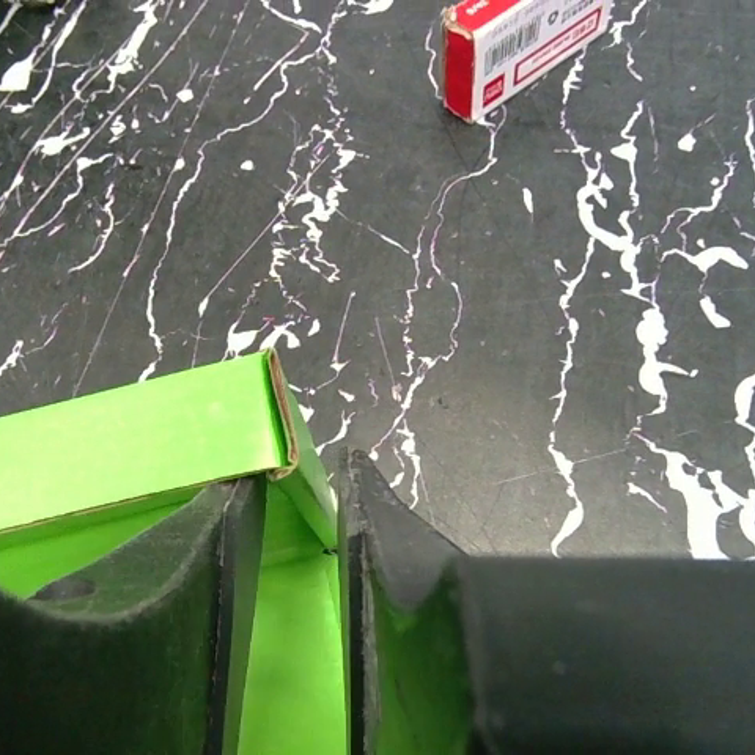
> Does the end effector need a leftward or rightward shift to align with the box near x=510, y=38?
right
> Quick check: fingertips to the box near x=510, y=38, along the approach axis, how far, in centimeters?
15.2
